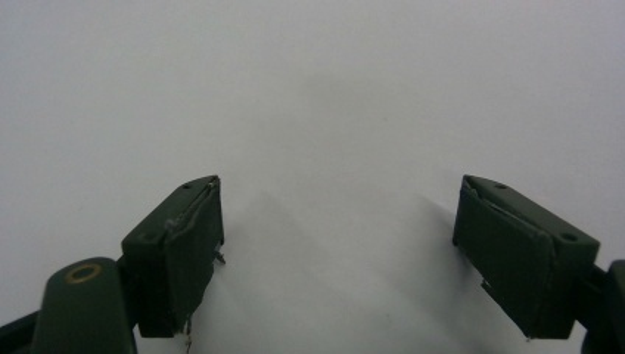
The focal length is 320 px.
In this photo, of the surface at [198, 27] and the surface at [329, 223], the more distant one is the surface at [198, 27].
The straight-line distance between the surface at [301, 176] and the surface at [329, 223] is 21 mm.
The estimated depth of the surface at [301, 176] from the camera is 117 mm.
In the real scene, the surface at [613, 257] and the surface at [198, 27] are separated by 190 mm, point to point.
